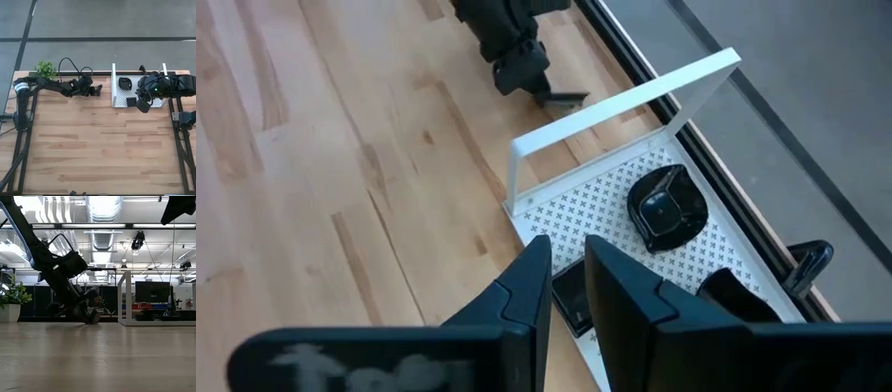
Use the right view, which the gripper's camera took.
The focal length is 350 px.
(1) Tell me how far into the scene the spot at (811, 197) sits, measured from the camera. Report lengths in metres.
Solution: 1.460
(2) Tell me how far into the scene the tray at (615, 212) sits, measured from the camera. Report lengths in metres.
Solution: 0.408
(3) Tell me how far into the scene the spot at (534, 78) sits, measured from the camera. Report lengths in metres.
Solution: 0.409
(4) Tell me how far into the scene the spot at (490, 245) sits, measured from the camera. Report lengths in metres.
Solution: 0.382
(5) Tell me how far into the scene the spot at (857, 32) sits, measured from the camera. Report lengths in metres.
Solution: 1.842
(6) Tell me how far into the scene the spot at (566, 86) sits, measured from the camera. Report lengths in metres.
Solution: 0.467
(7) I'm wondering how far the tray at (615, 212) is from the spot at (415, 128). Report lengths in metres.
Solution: 0.255
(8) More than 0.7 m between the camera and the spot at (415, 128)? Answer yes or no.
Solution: no
